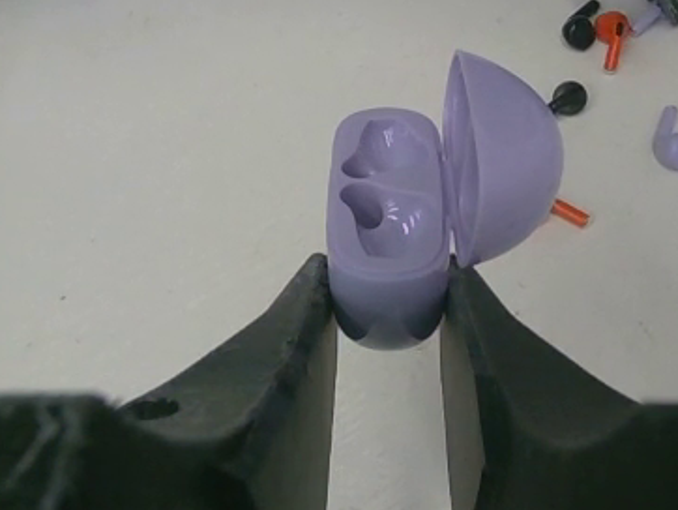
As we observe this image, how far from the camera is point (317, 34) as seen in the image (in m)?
0.369

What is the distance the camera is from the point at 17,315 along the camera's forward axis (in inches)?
12.92

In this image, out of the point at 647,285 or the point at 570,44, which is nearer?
the point at 647,285

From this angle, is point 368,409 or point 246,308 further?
point 246,308

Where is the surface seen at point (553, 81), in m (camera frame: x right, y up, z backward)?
(0.102, 0.082, -0.335)

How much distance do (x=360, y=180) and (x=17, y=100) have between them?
1.028 ft

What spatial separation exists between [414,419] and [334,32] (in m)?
0.198

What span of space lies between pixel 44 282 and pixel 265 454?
29.4cm

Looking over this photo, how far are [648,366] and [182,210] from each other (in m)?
0.209

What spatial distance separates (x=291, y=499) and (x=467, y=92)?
0.228 ft

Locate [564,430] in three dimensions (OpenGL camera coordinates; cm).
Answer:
(2.1, -1.6, -6.6)

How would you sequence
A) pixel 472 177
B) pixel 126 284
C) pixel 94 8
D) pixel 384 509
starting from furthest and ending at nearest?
1. pixel 94 8
2. pixel 126 284
3. pixel 384 509
4. pixel 472 177

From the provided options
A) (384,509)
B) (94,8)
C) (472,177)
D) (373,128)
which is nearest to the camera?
(472,177)

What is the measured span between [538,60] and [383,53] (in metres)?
0.077

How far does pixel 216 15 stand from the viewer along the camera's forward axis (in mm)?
385

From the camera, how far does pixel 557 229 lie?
303 mm

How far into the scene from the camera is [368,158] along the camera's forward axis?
133 mm

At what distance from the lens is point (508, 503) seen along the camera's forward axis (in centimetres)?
6.6

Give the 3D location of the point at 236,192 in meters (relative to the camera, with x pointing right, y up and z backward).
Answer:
(-0.046, 0.029, -0.337)

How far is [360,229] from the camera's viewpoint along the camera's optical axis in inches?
4.79

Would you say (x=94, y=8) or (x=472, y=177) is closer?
(x=472, y=177)

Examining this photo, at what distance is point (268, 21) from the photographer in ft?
1.240

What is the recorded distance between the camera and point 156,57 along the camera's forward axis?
1.242ft
